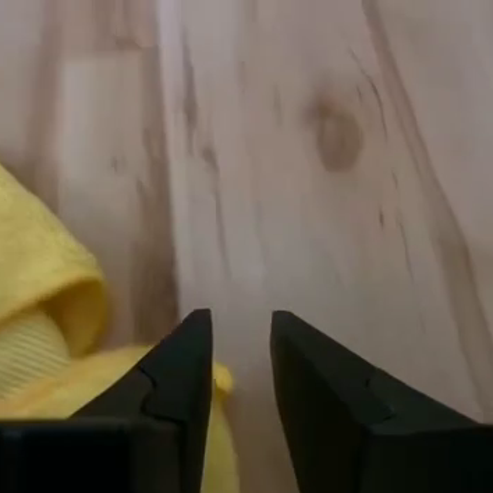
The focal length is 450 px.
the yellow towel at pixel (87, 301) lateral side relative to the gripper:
left
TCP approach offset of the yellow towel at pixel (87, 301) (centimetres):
3.8
